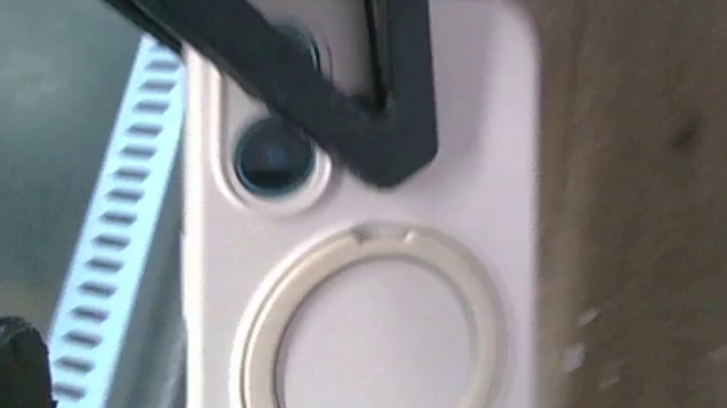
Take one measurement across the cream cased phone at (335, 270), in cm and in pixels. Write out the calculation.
Real span ~ 7.3 cm
Edge pixels: (183, 270), (535, 270)
Span in pixels = 535 - 183 = 352 px
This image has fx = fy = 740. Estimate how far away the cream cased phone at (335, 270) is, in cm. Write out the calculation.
Distance = focal length * real span / span in pixels = 740 * 7.3 / 352 = 15.3 cm
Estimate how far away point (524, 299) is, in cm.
15.8
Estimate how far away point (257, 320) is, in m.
0.138
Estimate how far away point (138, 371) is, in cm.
31.2
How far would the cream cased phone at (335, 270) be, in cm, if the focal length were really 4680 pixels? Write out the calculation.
Distance = focal length * real span / span in pixels = 4680 * 7.3 / 352 = 97.1 cm
